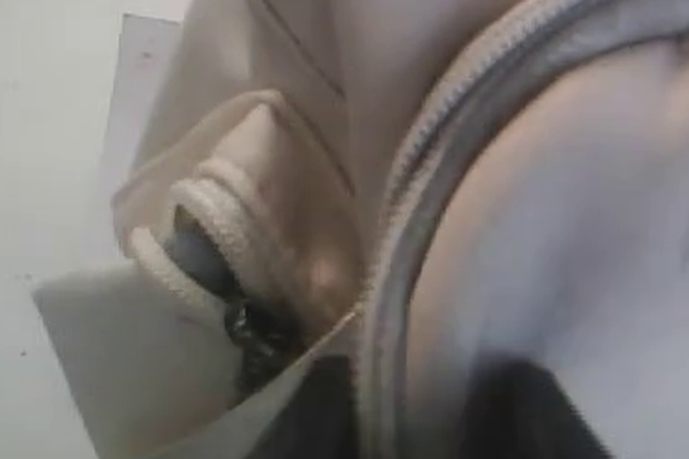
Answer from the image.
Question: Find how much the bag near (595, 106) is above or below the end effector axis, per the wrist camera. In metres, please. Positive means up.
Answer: 0.041

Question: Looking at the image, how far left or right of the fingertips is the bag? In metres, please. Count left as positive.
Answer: -0.020

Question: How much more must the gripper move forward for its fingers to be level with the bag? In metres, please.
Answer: 0.007

